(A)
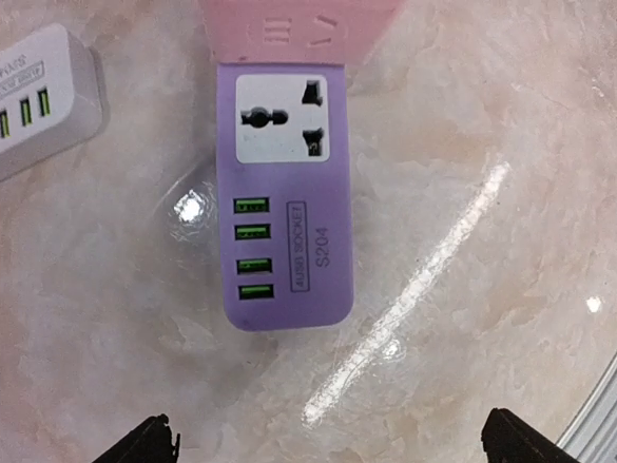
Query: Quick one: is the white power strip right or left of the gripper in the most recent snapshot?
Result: left
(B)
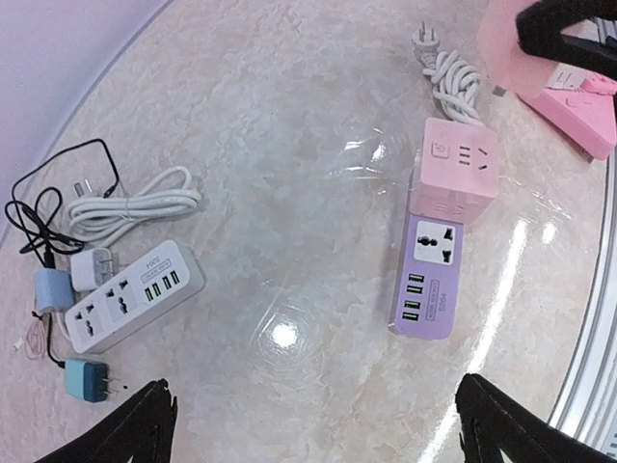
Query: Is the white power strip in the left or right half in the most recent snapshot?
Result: left
